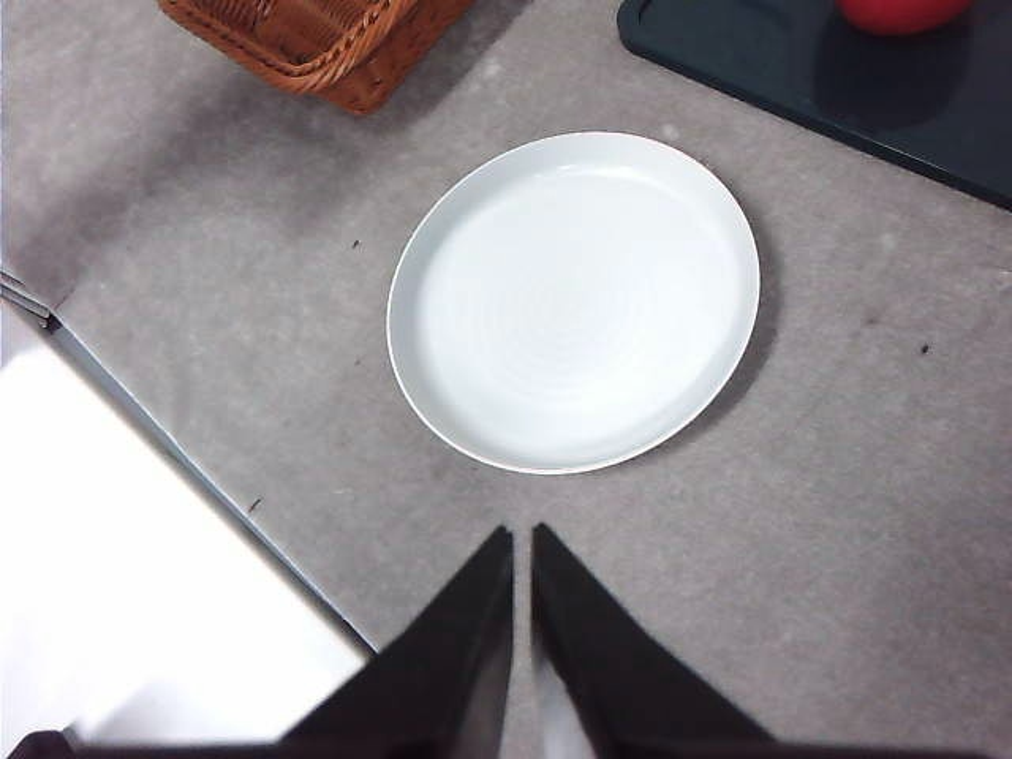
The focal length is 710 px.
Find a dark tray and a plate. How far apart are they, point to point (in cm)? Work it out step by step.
Dark tray: at (791, 71), depth ≈ 37.4 cm
Plate: at (573, 301), depth ≈ 36.3 cm
Gap across the image ≈ 16.6 cm
Depth gap = 37.4 - 36.3 = 1.1 cm
Total distance = √(gap across the image² + depth gap²) = √(16.6² + 1.1²) = 16.6 cm
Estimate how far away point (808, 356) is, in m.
0.323
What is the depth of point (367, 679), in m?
0.077
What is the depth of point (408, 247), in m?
0.387
